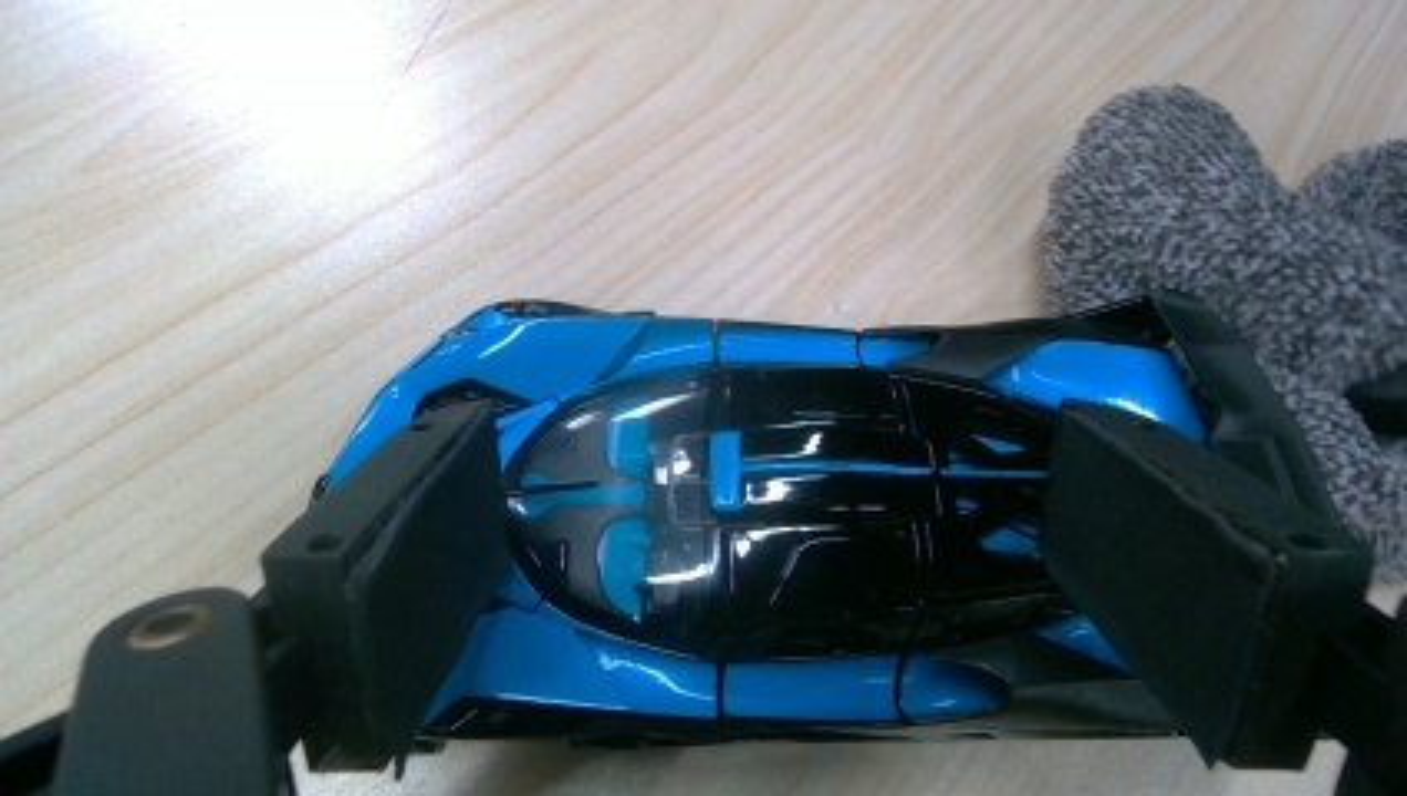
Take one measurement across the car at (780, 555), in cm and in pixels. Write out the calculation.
Physical size ~ 6.2 cm
Endpoints: (778, 327), (782, 735)
Size in the image = sqrt((782 - 778)**2 + (735 - 327)**2) = 408 px
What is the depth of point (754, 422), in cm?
10.1
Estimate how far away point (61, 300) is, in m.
0.140
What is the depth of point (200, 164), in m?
0.159
